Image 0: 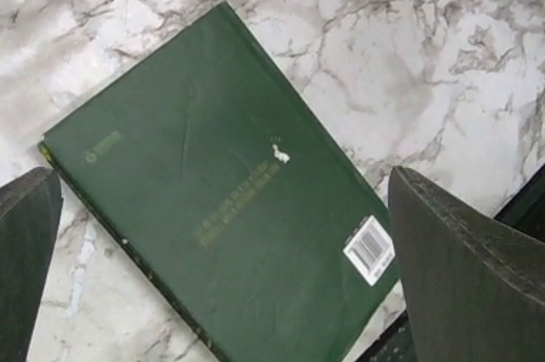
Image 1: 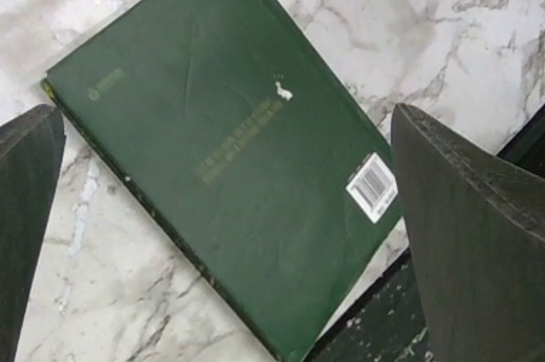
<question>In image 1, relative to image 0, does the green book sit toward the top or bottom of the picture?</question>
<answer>top</answer>
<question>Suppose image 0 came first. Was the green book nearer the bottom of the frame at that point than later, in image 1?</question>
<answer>yes</answer>
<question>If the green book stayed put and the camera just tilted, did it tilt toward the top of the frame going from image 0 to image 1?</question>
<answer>no</answer>
